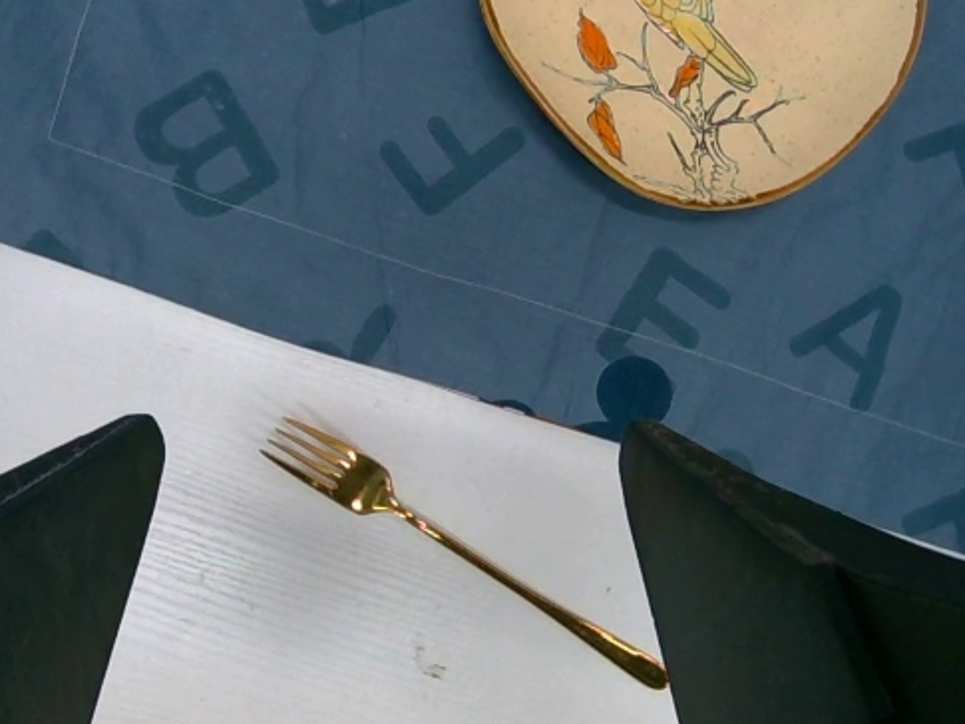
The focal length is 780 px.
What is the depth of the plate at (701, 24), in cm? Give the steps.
Actual size: about 19.3 cm
Edge pixels: (492, 32), (922, 32)
Size in the image = 922 - 492 = 430 px
Distance = focal length * actual size / size in the image = 780 * 19.3 / 430 = 35.0 cm
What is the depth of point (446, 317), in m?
0.338
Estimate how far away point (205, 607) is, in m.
0.328
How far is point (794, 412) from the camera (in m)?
0.356
